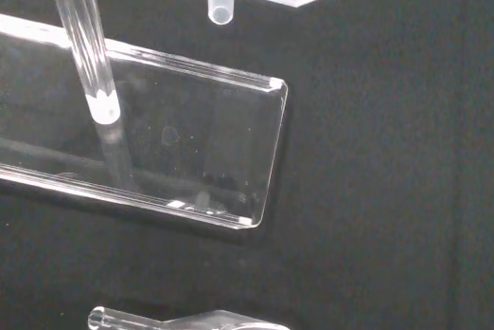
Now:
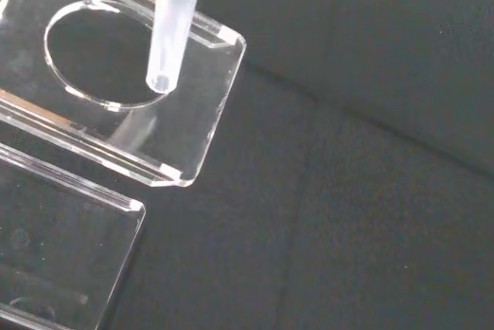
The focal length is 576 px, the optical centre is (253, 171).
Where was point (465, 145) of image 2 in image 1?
out of view
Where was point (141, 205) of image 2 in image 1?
[281, 82]
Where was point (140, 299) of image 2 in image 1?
[300, 178]
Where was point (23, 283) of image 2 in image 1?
[182, 177]
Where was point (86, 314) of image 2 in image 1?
[250, 199]
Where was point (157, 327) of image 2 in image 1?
[324, 204]
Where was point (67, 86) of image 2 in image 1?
out of view
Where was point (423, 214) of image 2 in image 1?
out of view
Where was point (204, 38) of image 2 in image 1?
out of view
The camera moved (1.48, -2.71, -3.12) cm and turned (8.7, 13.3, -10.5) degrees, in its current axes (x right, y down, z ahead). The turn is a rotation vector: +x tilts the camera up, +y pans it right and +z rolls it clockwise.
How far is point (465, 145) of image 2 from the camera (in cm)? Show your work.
In image 1: out of view, so can't triangulate
Depth: about 55.8 cm
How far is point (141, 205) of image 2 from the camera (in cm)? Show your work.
In image 1: (281, 82)
Lens distortion: small
Without the rotation = (281, 82) rotated by (-8.7, -13.3, 10.5) degrees = (155, 164)
Disparity in y = 164 - 205 = -41 px
Pixels from centre = 164 - 171 = -7 px
Depth = (focal length * move down - pixels from centre * move ahead) / disparity = (576 * (-2.71) - (-7) * (-3.12)) / (-41) = (-1560.96 - 21.84) / (-41) = -1582.8 / (-41) = 38.6 cm
